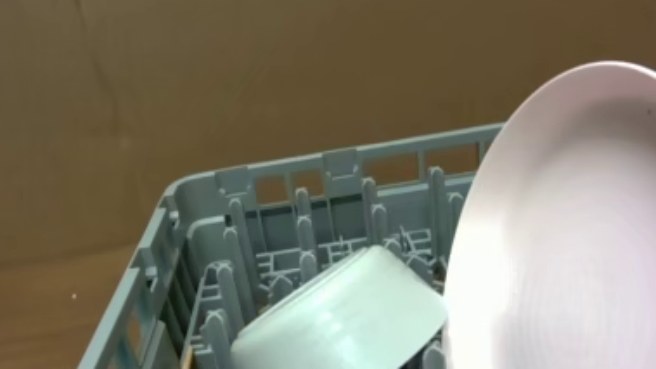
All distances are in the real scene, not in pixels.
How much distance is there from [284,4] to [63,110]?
246 mm

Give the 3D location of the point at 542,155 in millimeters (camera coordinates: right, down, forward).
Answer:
(96, -13, 264)

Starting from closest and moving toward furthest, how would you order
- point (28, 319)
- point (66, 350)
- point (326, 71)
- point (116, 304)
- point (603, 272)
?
point (603, 272) → point (116, 304) → point (66, 350) → point (28, 319) → point (326, 71)

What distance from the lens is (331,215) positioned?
0.499 meters

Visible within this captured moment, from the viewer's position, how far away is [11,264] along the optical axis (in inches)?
23.97

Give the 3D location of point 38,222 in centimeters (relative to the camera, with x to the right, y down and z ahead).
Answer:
(-32.2, 4.2, 59.6)

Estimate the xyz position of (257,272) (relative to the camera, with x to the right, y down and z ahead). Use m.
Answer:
(-0.063, 0.077, 0.482)

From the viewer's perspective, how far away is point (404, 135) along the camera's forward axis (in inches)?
23.87

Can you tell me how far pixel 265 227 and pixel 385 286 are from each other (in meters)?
0.258

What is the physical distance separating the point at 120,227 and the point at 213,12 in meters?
0.253

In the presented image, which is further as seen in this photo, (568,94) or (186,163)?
(186,163)

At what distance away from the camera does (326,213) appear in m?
0.498

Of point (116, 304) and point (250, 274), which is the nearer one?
point (116, 304)

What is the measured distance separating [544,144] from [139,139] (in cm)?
43.2

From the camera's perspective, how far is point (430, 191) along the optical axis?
486 millimetres

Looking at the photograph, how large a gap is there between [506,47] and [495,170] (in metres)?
0.342

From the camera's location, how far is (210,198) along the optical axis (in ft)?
1.586

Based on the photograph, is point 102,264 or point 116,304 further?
point 102,264

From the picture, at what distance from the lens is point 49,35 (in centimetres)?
53.0

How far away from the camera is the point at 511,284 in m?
0.278

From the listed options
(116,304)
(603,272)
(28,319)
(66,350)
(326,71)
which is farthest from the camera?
(326,71)

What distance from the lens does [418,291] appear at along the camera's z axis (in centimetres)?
26.0

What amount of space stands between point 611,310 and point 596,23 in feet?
1.461
